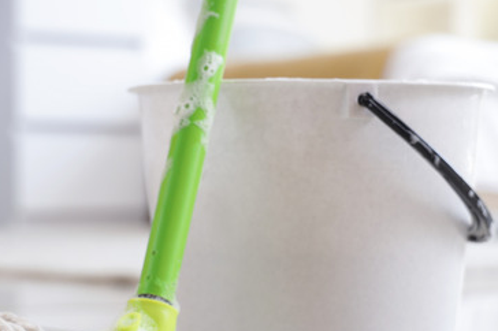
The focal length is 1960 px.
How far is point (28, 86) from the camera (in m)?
5.329
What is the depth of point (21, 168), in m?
5.345
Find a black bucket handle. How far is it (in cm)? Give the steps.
Pixel: (439, 166)
Edges: (368, 93), (491, 234)
Span in pixels = sqrt((491 - 368)**2 + (234 - 93)**2) = 187 px
Physical span ~ 14.4 cm
Depth = focal length * physical span / span in pixels = 1960 * 14.4 / 187 = 150.9 cm
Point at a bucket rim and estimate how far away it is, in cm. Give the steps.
Pixel: (324, 85)
Edges: (130, 88), (491, 85)
Span in pixels = sqrt((491 - 130)**2 + (88 - 85)**2) = 361 px
Physical span ~ 28.1 cm
Depth = focal length * physical span / span in pixels = 1960 * 28.1 / 361 = 152.6 cm
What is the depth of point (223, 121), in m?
1.530
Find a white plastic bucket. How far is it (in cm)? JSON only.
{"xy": [324, 246], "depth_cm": 152.1}
